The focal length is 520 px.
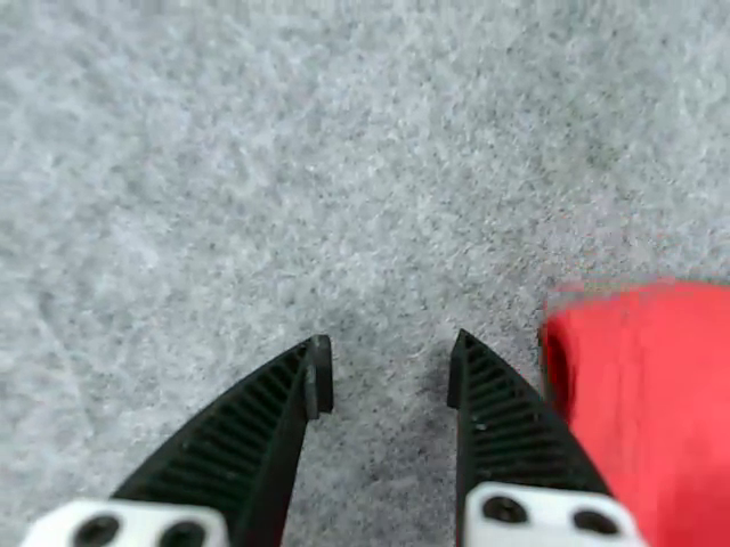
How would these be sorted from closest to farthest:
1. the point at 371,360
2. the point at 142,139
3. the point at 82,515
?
the point at 82,515, the point at 142,139, the point at 371,360

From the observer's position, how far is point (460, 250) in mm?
130

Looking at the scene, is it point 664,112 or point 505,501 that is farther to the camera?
point 664,112

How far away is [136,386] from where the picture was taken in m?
0.12

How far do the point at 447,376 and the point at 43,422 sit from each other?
3.77 inches

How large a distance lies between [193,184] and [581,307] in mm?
103

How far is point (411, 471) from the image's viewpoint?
0.14m

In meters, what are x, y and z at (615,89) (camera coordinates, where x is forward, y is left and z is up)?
(0.130, -0.066, 0.045)

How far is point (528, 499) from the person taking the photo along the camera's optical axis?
7.5cm

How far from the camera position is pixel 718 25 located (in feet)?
0.44

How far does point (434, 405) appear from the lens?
13.8 cm

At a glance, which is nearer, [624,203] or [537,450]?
[537,450]

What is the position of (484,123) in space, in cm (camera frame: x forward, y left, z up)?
(12.4, -3.1, 3.4)

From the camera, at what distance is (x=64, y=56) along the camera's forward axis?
101mm

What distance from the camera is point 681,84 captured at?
0.13 meters

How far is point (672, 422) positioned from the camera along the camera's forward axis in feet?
0.44

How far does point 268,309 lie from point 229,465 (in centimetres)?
4.1

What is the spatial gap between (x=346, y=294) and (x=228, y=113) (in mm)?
49

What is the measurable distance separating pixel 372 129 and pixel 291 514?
0.10 metres

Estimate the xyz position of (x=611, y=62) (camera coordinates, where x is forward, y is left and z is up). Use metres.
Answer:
(0.128, -0.064, 0.051)

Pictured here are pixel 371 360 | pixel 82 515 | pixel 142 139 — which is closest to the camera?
pixel 82 515

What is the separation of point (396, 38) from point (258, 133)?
3.7 centimetres
